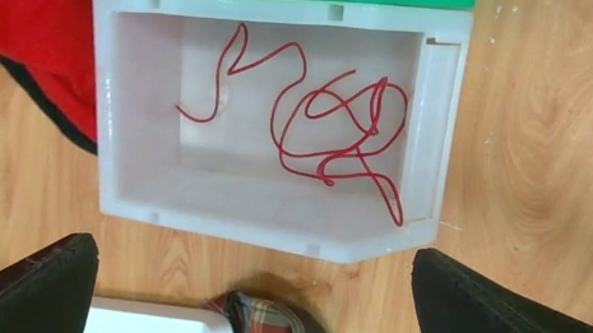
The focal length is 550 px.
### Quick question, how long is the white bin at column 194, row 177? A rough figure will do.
18 cm

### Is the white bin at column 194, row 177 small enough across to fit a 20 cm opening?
Yes

